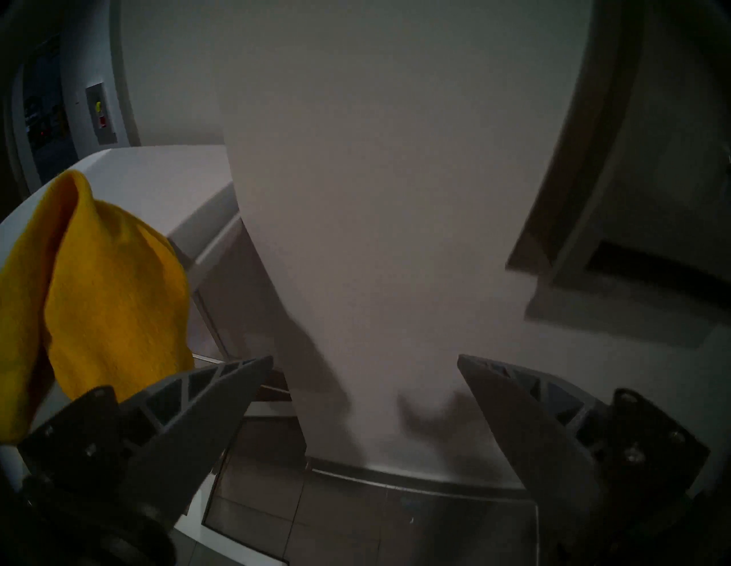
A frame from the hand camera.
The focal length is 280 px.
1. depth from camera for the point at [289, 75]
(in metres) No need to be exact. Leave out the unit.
0.19
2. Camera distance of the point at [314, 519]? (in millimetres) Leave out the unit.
788
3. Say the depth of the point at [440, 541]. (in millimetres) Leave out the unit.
704
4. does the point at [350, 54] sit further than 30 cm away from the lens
No
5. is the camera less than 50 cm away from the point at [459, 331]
Yes
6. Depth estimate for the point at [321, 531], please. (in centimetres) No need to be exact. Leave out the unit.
76
